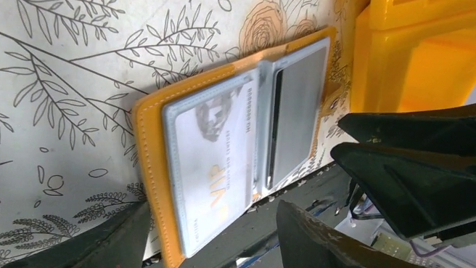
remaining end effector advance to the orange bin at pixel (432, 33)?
0.102 metres
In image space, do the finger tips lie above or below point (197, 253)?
above
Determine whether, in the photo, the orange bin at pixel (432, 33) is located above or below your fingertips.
above
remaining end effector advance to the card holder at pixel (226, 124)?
0.033 metres
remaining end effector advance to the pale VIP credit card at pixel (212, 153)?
0.023 metres
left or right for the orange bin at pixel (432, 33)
right
